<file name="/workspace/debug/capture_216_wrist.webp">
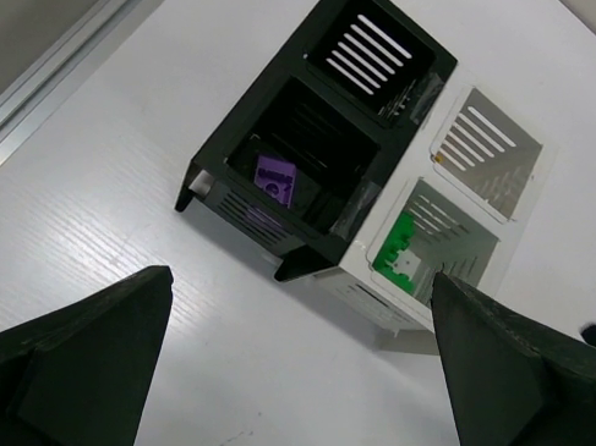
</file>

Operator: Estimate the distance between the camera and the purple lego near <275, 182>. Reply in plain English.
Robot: The range from the camera to the purple lego near <275, 182> is 38.7 cm.
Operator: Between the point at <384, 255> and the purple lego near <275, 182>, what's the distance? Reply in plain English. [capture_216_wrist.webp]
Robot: The vector from the point at <384, 255> to the purple lego near <275, 182> has a length of 10.4 cm.
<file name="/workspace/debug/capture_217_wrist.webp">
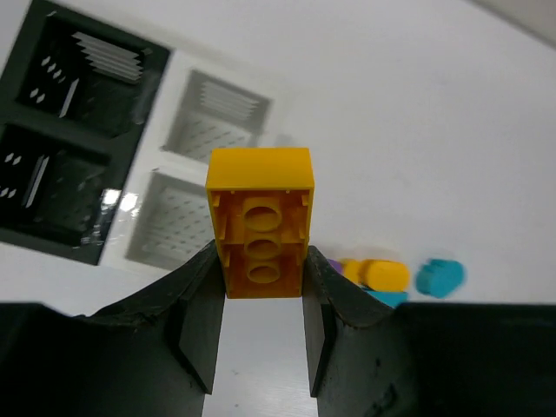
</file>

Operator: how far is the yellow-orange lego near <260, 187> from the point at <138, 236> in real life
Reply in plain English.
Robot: The point at <138, 236> and the yellow-orange lego near <260, 187> sit about 22.2 cm from each other.
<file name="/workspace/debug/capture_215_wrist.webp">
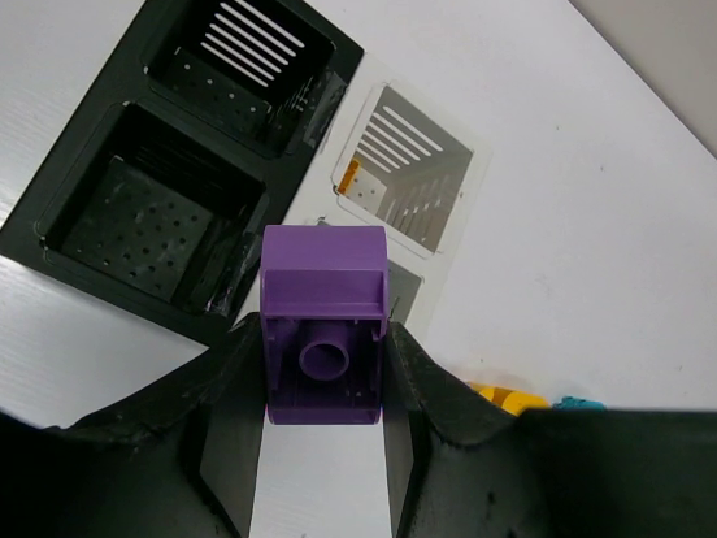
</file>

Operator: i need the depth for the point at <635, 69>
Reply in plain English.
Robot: The distance between the lens and the point at <635, 69> is 64.1 cm.
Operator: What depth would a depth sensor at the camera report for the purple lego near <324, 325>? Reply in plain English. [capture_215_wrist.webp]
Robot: Measured from the camera, the purple lego near <324, 325> is 13.5 cm away.
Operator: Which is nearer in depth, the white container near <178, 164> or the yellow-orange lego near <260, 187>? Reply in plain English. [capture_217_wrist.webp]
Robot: In the depth comparison of the white container near <178, 164> and the yellow-orange lego near <260, 187>, the closer one is the yellow-orange lego.
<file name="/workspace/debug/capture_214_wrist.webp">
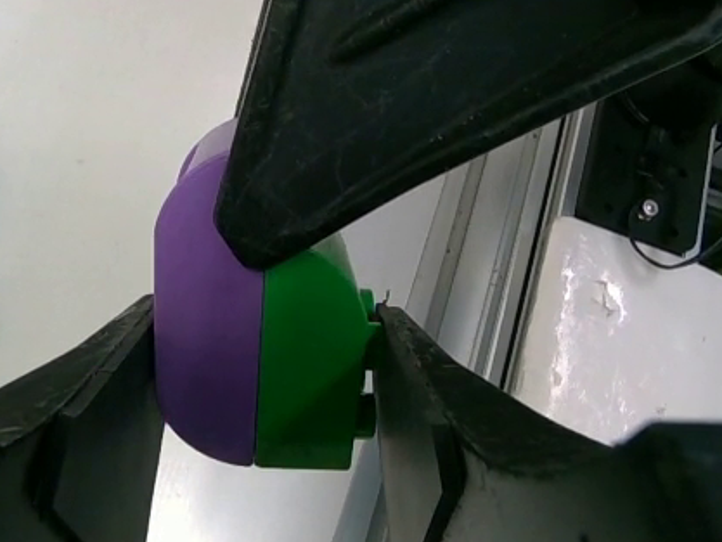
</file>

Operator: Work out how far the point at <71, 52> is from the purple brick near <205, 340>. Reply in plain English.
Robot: The direct distance between the point at <71, 52> and the purple brick near <205, 340> works out to 32.4 cm.
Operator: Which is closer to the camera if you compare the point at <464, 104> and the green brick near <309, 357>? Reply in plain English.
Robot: Looking at the point at <464, 104> and the green brick near <309, 357>, the camera sits closer to the point at <464, 104>.
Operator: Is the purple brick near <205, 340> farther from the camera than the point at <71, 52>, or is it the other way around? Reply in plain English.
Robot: Comparing the purple brick near <205, 340> with the point at <71, 52>, the object at greater depth is the point at <71, 52>.
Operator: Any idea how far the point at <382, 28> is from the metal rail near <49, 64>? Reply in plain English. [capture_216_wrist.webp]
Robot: Measured in 3D, the distance from the point at <382, 28> to the metal rail near <49, 64> is 27.1 cm.
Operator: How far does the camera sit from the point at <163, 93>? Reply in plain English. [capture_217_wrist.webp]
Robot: Seen from the camera, the point at <163, 93> lies at a depth of 28.0 cm.
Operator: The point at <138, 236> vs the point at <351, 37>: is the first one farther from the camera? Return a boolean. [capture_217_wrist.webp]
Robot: False
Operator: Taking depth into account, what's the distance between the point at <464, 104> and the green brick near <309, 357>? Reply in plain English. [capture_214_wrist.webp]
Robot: In the real scene, the point at <464, 104> and the green brick near <309, 357> are separated by 5.2 cm, point to point.
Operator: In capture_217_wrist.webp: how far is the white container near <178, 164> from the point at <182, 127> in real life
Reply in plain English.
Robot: A string stretched from the point at <182, 127> to the white container near <178, 164> would measure 11.0 cm.
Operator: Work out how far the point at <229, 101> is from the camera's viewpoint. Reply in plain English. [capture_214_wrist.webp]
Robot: The photo places the point at <229, 101> at a depth of 38.7 cm.
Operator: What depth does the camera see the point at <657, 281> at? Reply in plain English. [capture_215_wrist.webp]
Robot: Looking through the camera, the point at <657, 281> is about 63.7 cm away.
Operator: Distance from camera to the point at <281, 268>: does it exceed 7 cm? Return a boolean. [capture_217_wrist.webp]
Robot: True
